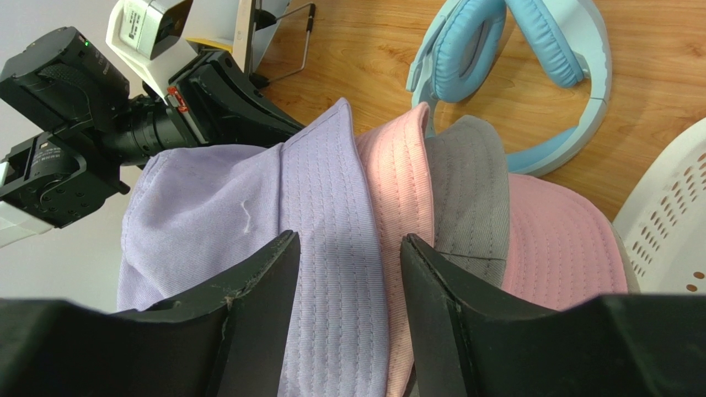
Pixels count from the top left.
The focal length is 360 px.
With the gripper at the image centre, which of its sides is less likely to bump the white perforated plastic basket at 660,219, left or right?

left

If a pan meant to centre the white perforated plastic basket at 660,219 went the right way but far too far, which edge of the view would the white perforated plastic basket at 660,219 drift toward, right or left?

left

